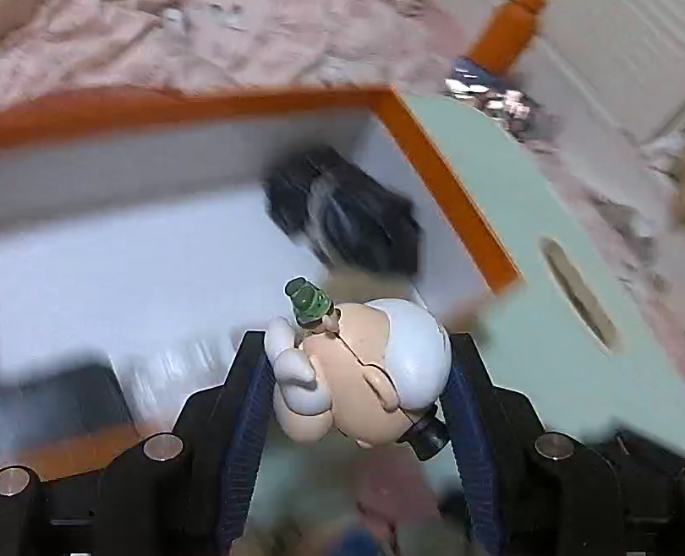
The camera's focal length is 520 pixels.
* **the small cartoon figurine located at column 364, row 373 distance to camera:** 4.2 inches
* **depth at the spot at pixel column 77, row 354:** 7.8 inches
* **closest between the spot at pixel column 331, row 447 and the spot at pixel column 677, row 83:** the spot at pixel column 331, row 447
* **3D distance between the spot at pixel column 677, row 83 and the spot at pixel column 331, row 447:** 30.7 inches
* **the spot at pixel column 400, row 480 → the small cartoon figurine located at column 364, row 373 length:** 5.7 inches
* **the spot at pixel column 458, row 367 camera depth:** 4.1 inches
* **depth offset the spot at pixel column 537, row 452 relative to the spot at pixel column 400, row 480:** -6.1 inches
